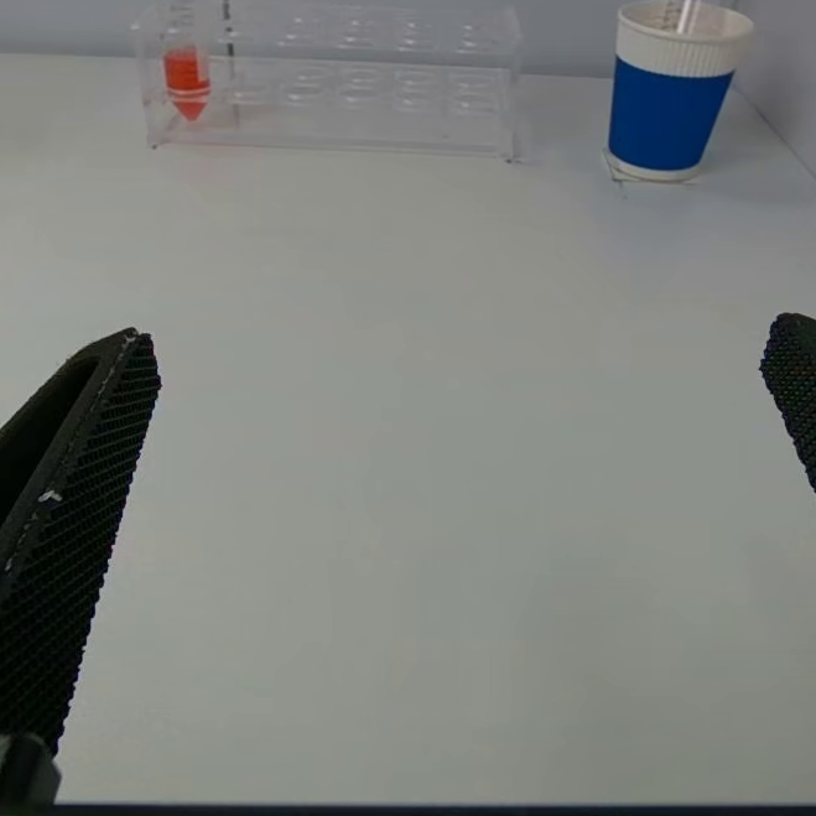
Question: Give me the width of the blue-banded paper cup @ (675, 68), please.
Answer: The blue-banded paper cup @ (675, 68) measures 6.4cm across.

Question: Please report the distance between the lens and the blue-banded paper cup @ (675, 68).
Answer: From the viewpoint of this photo, the blue-banded paper cup @ (675, 68) is 45.3cm away.

